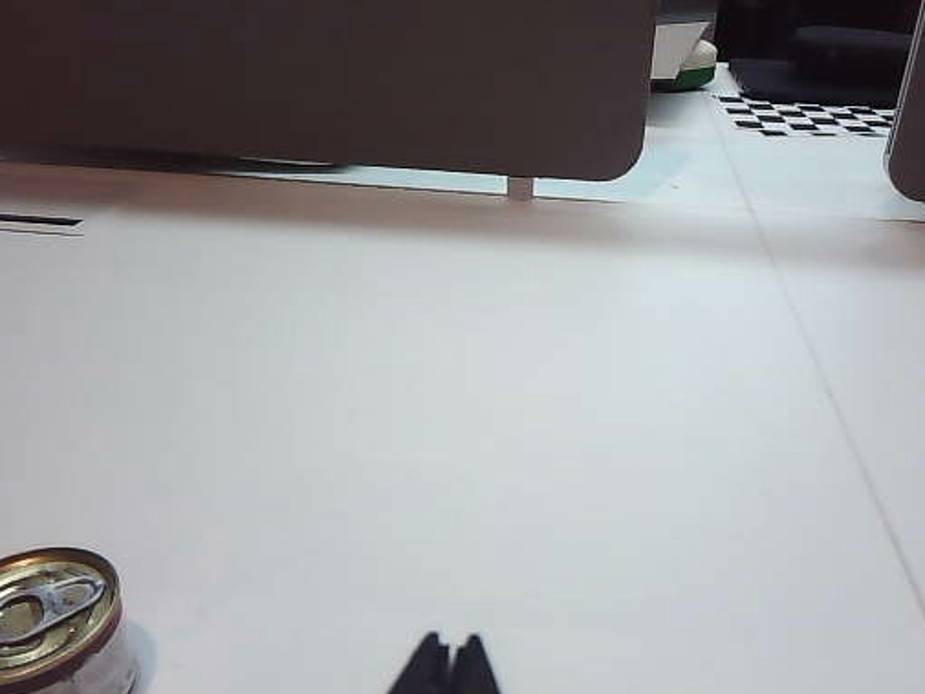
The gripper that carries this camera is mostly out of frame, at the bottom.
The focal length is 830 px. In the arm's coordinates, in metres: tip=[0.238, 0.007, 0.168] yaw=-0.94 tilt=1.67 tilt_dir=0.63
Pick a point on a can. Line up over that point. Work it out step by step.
Can: at (37, 669)
Going straight down, the gripper lands: below the image
Offset right in the image ≈ -0.126 m
Offset up in the image ≈ 0.100 m
Image right, in the arm's axes = (cos(yaw), sin(yaw)) = (cos(-0.94), sin(-0.94)) = (0.590, -0.808)
Image up, in the arm's axes = (-sin(yaw), cos(yaw)) = (0.808, 0.590)
Move = offset right * image right + offset up * image up = -0.126 * (0.590, -0.808) + 0.100 * (0.808, 0.590) = (0.006, 0.161) m
New position = tip + move = (0.238, 0.007) + (0.006, 0.161) = (0.244, 0.168) m
Length of the move = sqrt(0.006^2 + 0.161^2) = 0.161 m
Lined up to begin with (within 0.02 m)? 0.161 >= 0.02, so no
